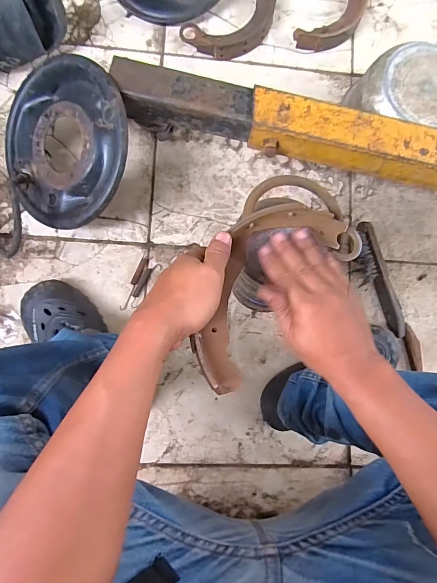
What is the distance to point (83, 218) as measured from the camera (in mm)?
610

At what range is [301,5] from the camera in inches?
30.64

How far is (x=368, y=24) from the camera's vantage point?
781 mm

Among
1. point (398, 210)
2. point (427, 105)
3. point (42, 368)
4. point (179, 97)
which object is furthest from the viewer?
point (398, 210)

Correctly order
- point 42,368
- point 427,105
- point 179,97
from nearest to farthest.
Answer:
point 42,368 < point 179,97 < point 427,105

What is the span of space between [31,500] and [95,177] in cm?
50.9

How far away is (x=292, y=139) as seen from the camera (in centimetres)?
59.0

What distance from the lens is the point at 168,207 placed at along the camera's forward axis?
721 millimetres

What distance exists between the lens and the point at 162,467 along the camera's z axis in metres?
0.67

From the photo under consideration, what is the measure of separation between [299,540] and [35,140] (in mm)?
704

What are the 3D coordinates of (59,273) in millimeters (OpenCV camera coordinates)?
(-297, -34, 700)

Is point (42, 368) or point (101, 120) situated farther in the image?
point (101, 120)

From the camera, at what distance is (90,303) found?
0.67 meters

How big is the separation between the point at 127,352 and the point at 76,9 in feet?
2.66

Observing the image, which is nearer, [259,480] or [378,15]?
[259,480]

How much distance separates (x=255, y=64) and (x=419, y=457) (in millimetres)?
765

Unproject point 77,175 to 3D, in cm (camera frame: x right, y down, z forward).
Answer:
(-23.7, -19.6, 62.8)

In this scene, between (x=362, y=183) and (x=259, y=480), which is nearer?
(x=259, y=480)

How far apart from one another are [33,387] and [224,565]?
240 millimetres

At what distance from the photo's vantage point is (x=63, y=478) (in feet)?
0.78

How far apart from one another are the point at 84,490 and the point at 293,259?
0.27 metres

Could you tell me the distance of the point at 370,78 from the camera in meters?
0.65

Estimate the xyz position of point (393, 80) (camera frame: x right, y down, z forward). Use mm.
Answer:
(311, -375, 636)
